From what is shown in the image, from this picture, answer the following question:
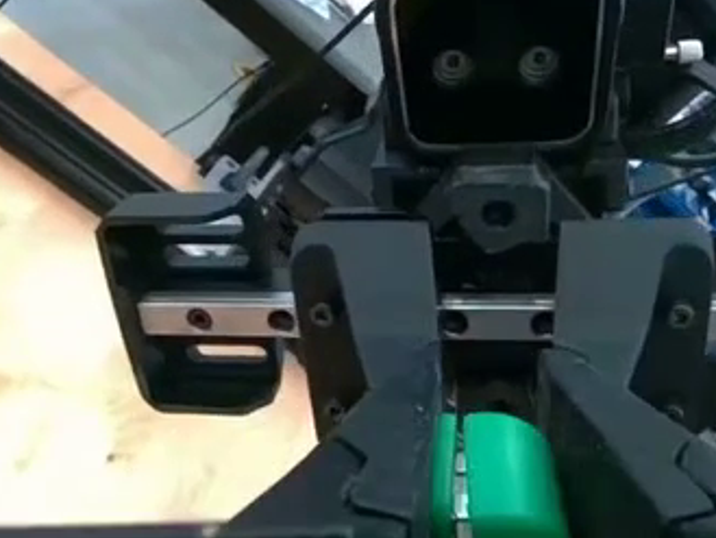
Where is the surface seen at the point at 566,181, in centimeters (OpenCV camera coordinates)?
(4.9, -2.0, 16.0)

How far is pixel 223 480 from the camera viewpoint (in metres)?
0.45

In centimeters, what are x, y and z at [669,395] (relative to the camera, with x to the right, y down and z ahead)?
(6.3, 2.6, 13.9)

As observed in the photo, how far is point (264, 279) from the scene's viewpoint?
0.17m

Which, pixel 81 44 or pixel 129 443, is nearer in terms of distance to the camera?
pixel 129 443

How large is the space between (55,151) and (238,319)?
0.43 meters

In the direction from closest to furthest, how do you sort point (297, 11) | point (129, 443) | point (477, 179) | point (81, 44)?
point (477, 179) < point (129, 443) < point (297, 11) < point (81, 44)

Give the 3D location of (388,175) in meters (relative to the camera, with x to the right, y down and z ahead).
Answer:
(0.008, -0.022, 0.165)

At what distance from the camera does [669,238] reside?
0.423ft

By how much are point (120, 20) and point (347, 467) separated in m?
3.24

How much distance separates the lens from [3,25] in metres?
0.65

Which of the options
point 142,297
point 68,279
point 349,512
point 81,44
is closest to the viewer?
point 349,512

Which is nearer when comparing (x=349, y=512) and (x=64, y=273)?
(x=349, y=512)

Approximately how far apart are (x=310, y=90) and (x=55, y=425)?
46.2 cm

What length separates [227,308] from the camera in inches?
6.59

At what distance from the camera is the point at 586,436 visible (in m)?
0.07

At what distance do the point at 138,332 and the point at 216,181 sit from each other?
0.51 m

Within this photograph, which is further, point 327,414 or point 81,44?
point 81,44

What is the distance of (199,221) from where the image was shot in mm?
161

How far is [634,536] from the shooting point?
0.06 m

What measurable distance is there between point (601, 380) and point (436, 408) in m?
0.02

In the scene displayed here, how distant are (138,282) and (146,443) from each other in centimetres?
28.1

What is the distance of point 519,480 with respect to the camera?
0.08 meters
